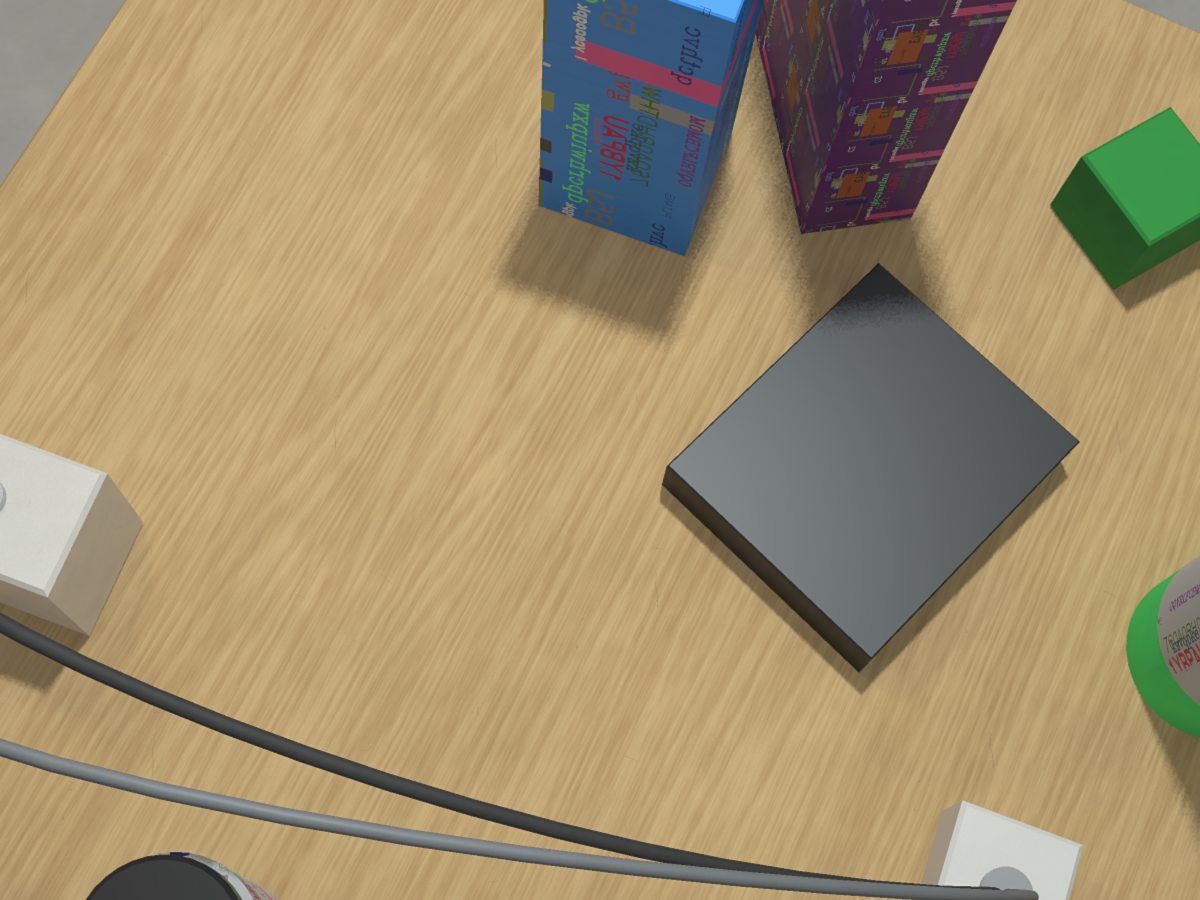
Input: Depth reading at the surface at (951, 869)? No need to be exact.
Output: 69 centimeters
Input: Work out how far the surface at (530, 23) is from the camera's viewpoint. No need to be exact.
Output: 85 centimeters
Input: How far does the box located at (867, 465) lie from the point of view of this shot? No need to be exact.
Output: 76 centimeters
Input: How far away does the surface at (695, 94) sit from the point where this was shot? No need to be exact.
Output: 68 centimeters
Input: what depth is the block located at (1135, 198) at
No need to be exact.
Output: 78 centimeters
Input: What's the z-distance of the surface at (736, 449) from the camera? No need to be exact.
Output: 76 centimeters
Input: For the surface at (603, 1) and the surface at (446, 794), which is farther from the camera?
Output: the surface at (603, 1)
Input: Along the viewing direction, how far away is the surface at (24, 518)? No need to be exact.
Output: 69 centimeters
